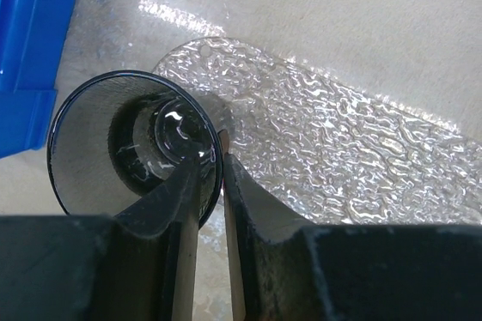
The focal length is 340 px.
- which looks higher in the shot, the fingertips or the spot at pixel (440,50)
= the spot at pixel (440,50)
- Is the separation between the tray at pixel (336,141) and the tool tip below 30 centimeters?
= yep
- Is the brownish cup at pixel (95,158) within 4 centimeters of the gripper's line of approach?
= nope
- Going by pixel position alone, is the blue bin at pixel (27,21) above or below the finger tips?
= above
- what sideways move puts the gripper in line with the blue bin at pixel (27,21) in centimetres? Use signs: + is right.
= -11.6
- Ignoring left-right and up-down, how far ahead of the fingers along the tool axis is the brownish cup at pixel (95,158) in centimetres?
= 1.8
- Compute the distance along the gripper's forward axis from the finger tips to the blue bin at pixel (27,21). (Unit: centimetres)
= 10.0
